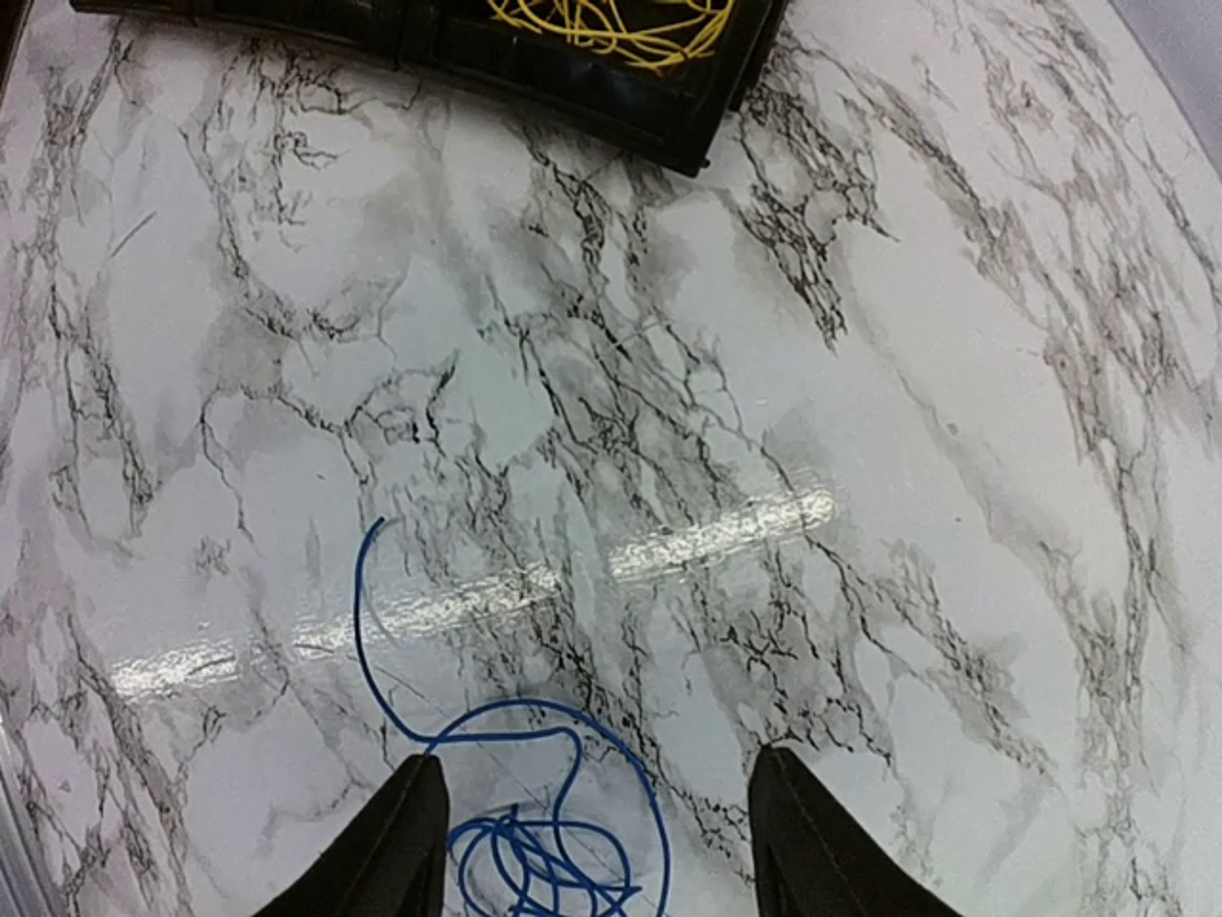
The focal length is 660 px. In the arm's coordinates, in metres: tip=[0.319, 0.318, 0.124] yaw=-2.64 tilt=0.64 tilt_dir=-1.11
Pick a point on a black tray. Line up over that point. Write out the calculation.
Black tray: at (663, 119)
Spot straight below the gripper: (591, 678)
Error right in the image ~ 0.025 m
Error up in the image ~ 0.177 m
Image right, in the arm's axes = (cos(yaw), sin(yaw)) = (cos(-2.64), sin(-2.64)) = (-0.877, -0.481)
Image up, in the arm's axes = (-sin(yaw), cos(yaw)) = (0.481, -0.877)
Move = error right * image right + error up * image up = 0.025 * (-0.877, -0.481) + 0.177 * (0.481, -0.877) = (0.063, -0.167) m
Goal = tip + move = (0.319, 0.318) + (0.063, -0.167) = (0.382, 0.151) m
Distance to move = sqrt(0.063**2 + (-0.167)**2) = 0.178 m
Lined up already (within 0.02 m)? 0.178 >= 0.02, so no
